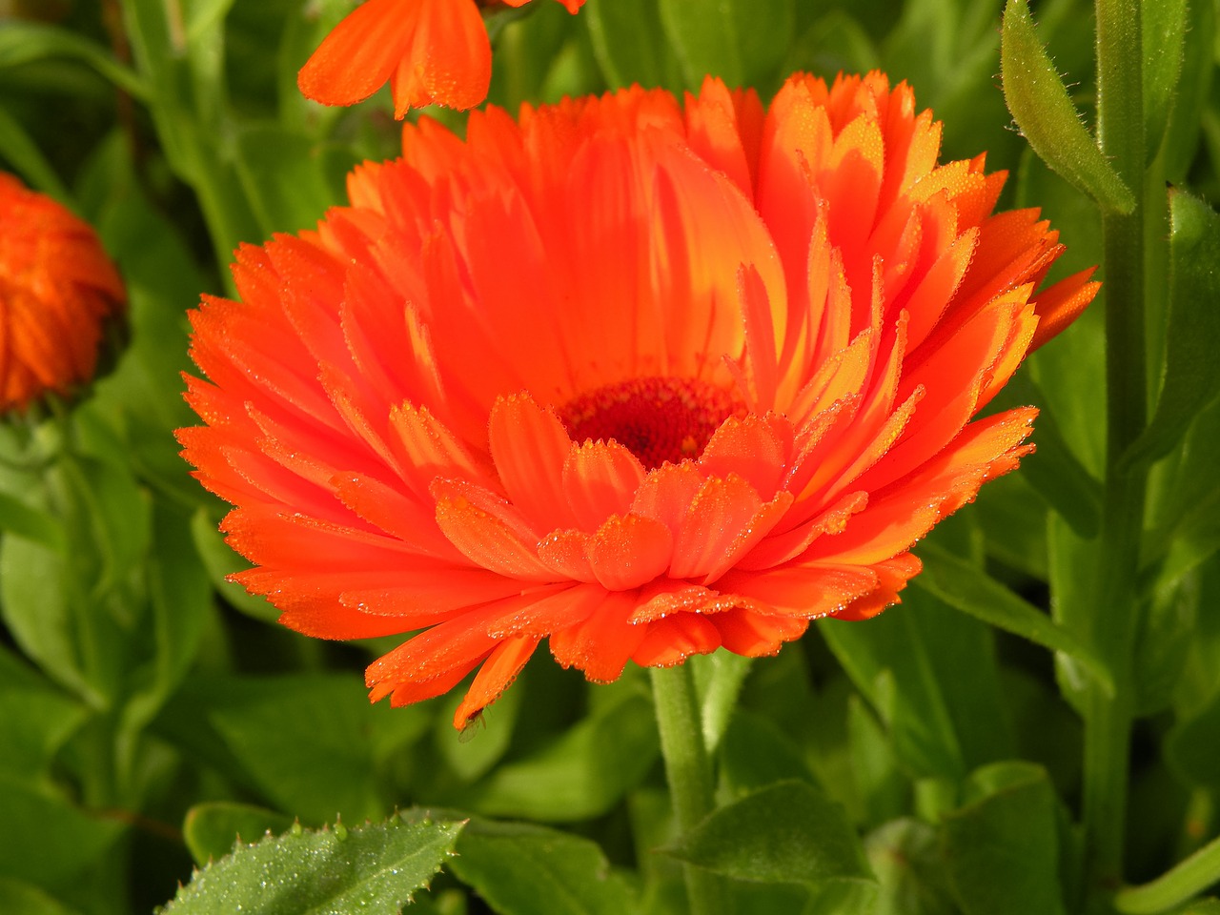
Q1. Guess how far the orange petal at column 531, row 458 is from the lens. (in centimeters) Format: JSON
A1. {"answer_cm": 14.1}

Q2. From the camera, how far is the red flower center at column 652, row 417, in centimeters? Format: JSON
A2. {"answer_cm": 17.4}

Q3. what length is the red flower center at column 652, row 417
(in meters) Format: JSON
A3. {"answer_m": 0.015}

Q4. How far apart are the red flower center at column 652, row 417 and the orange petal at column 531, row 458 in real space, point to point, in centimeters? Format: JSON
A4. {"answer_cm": 3.5}

